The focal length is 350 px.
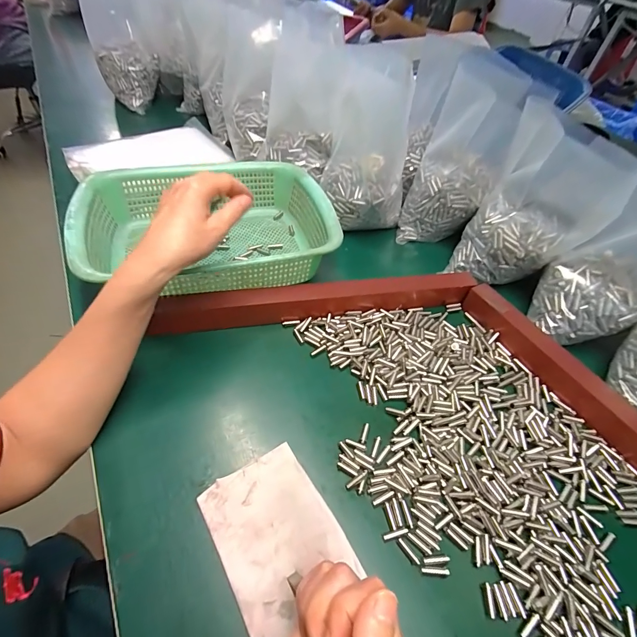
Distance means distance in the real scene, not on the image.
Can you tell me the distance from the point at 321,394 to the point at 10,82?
7.628 feet

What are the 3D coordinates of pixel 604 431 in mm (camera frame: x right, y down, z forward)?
(287, 113, 348)

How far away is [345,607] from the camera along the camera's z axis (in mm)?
177

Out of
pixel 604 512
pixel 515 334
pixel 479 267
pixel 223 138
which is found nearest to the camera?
pixel 604 512

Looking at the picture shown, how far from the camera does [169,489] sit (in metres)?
0.290

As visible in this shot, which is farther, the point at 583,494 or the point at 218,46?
the point at 218,46

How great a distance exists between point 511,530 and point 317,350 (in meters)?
0.239

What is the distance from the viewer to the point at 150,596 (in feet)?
0.799

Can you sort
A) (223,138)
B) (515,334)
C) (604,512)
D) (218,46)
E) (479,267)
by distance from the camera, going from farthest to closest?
(223,138)
(218,46)
(479,267)
(515,334)
(604,512)

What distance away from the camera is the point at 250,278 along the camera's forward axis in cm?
40.4

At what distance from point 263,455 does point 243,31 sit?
0.701 metres

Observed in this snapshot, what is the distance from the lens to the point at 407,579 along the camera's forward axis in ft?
0.868

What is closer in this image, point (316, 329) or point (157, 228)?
point (157, 228)

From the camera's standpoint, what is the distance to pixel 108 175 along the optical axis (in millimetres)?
448

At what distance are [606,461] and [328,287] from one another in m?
0.325

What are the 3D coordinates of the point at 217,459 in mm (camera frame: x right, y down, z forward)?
(-90, 126, 310)

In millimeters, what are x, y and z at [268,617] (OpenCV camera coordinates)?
(-35, 209, 241)

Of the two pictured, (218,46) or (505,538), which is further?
(218,46)

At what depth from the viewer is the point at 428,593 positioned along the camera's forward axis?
26.0 cm

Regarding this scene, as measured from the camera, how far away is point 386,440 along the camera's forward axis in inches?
13.08

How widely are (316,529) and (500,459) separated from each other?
181 mm

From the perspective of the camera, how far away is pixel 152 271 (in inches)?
11.03

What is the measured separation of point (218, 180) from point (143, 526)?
29.5 centimetres
